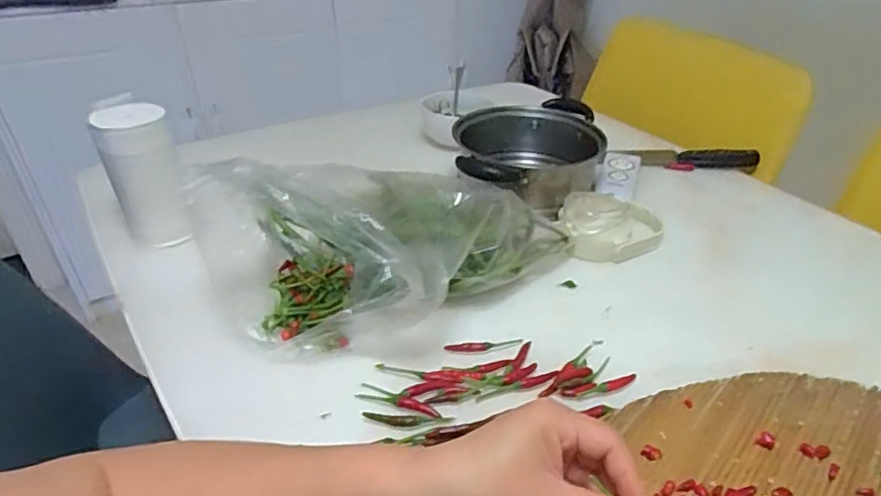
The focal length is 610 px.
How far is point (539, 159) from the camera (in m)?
0.76
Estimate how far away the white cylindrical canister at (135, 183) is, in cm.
65.0
